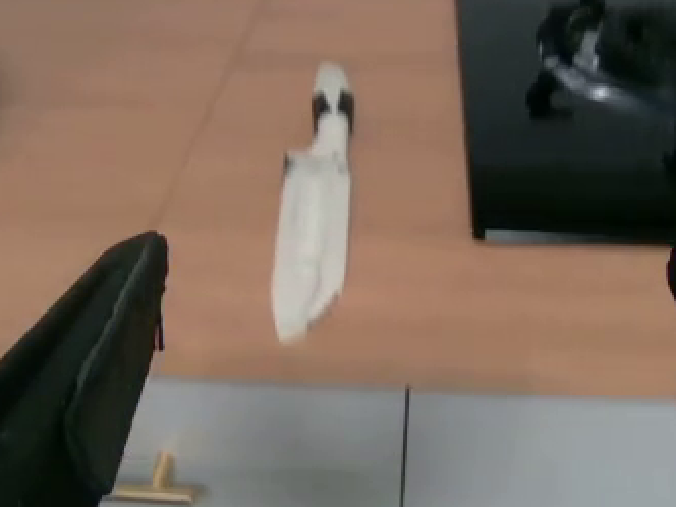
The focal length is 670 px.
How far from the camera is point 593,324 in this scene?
34.3 cm

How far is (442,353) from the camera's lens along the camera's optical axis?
333mm

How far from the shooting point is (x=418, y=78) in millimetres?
504

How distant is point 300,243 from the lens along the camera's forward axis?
0.362 m

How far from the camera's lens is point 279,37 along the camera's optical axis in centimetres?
55.4

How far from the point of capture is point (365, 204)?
0.400m

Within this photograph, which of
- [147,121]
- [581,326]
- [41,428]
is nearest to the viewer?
[41,428]

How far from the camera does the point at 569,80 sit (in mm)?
499

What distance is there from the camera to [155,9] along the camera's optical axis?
59.0 cm

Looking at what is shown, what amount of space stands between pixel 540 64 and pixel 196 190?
0.938 feet

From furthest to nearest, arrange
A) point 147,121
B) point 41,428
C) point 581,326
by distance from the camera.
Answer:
point 147,121 > point 581,326 > point 41,428

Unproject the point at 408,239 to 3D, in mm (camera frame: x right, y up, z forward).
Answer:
(40, 8, 381)

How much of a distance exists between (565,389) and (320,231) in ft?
0.496

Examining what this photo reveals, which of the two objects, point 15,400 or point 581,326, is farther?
point 581,326

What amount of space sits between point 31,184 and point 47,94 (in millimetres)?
104

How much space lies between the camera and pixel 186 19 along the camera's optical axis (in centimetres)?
57.9

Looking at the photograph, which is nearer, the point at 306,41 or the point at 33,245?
the point at 33,245

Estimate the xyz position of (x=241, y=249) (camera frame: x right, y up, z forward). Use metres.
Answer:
(-0.053, 0.003, 0.374)

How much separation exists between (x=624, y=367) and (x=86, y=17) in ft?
1.647

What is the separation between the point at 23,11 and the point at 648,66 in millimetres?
514

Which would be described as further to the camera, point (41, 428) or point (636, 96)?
point (636, 96)

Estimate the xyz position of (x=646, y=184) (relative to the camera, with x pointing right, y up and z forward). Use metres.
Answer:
(0.195, 0.044, 0.414)

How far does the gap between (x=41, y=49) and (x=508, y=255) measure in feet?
1.306
